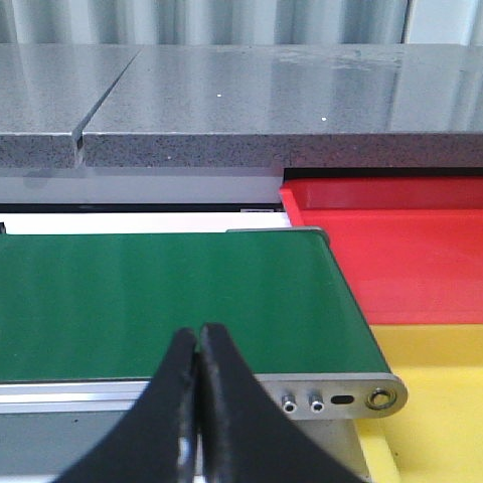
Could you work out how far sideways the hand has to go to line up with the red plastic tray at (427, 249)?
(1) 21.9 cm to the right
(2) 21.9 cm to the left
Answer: 1
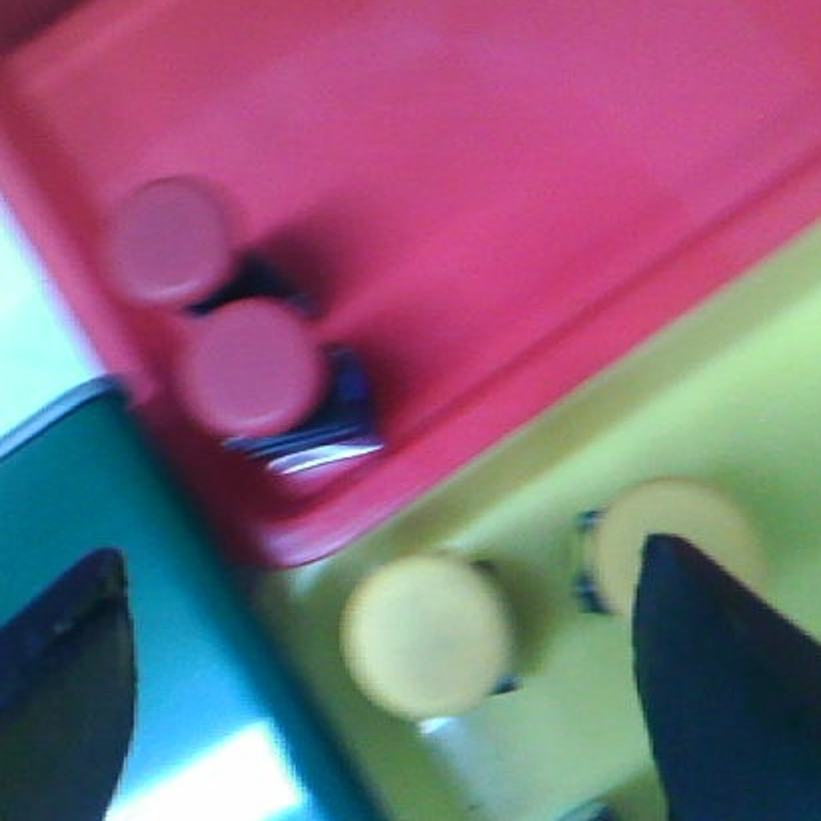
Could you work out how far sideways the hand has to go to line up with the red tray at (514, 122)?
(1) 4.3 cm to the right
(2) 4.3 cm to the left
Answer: 1
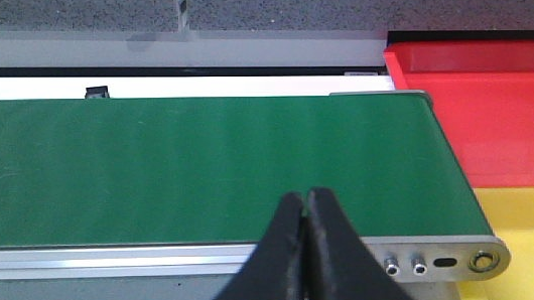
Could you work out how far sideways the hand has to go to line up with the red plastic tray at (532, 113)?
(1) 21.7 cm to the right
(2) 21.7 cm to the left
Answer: 1
